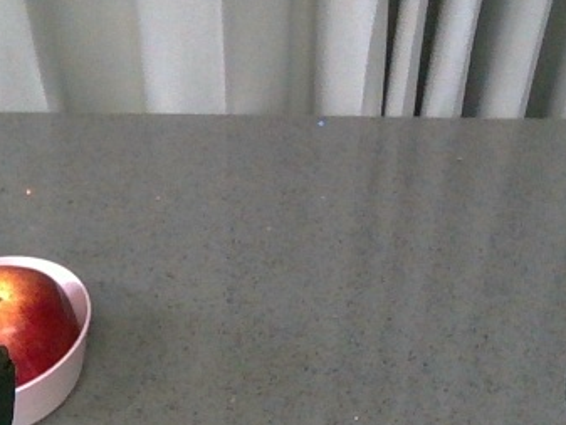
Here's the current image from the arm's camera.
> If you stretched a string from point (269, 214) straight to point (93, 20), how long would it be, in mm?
About 309 mm.
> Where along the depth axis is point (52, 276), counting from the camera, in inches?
About 16.5 in.
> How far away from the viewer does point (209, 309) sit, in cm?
About 46.0 cm.
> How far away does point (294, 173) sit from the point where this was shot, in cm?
About 63.0 cm.
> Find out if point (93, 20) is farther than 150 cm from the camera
No.
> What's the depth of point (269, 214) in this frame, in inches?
About 22.3 in.
